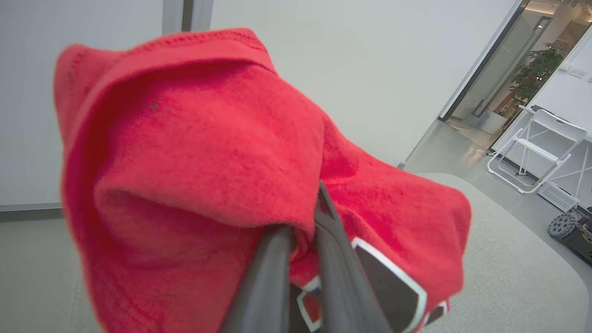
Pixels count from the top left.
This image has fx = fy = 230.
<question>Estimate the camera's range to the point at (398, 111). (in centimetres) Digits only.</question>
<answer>80.3</answer>
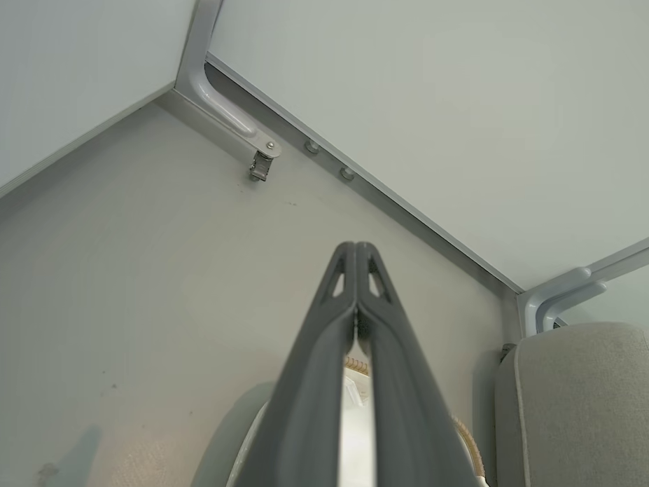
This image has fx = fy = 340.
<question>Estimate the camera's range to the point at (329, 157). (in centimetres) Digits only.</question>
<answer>73.8</answer>
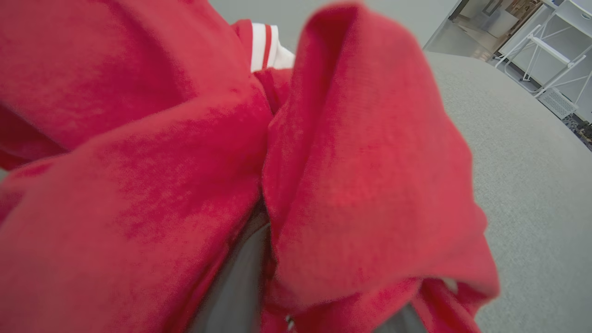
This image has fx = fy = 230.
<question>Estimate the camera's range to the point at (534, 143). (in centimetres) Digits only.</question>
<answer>29.9</answer>
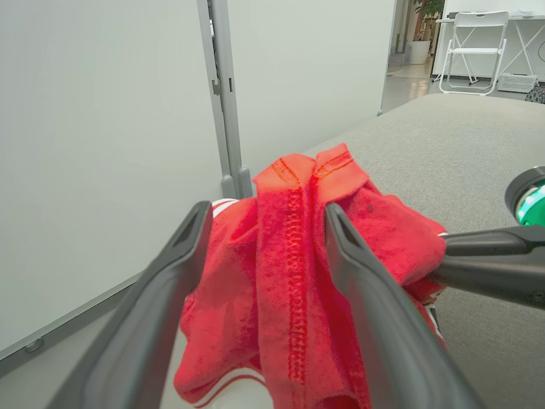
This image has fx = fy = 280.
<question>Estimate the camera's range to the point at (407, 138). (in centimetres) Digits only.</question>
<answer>60.6</answer>
